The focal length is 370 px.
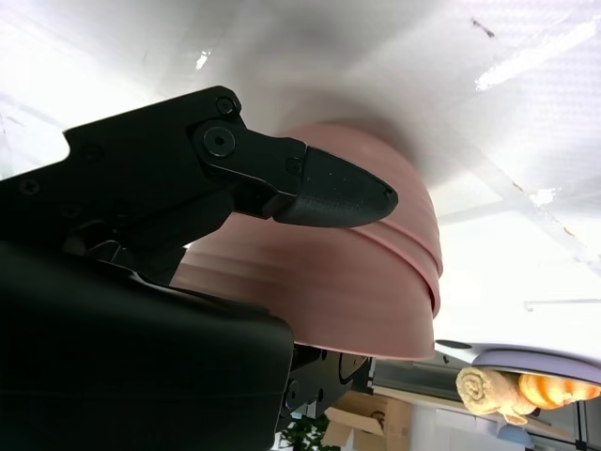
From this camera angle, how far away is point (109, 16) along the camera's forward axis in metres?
0.154

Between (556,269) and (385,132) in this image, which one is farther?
(556,269)

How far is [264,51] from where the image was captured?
15.6 cm

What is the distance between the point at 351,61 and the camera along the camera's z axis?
0.498 ft

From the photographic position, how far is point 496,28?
0.126 m

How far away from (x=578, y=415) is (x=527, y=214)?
1960 millimetres

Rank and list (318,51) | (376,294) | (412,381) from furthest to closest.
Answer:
(412,381) → (318,51) → (376,294)

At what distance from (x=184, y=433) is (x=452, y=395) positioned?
1.927 meters

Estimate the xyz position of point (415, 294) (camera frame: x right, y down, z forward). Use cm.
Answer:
(4.2, 2.5, 13.8)

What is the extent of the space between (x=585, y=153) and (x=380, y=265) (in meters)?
0.123

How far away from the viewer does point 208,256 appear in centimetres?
12.2

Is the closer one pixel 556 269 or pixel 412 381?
pixel 556 269

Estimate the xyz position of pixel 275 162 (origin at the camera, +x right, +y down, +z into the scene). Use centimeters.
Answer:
(-0.7, -1.6, 9.2)

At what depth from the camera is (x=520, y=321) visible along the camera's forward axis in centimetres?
44.2

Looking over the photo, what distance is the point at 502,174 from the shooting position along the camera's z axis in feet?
0.655

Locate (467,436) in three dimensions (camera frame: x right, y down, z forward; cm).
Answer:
(82.5, 105.2, 183.8)

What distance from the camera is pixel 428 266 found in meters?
0.146

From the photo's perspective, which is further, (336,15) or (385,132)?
(385,132)

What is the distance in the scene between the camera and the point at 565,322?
0.408 meters

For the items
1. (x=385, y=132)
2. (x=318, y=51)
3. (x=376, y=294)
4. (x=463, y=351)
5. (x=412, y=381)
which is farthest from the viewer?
(x=412, y=381)

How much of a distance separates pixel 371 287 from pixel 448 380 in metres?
1.865

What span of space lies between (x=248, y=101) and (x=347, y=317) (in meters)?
0.123

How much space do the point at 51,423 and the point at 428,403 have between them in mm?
1946
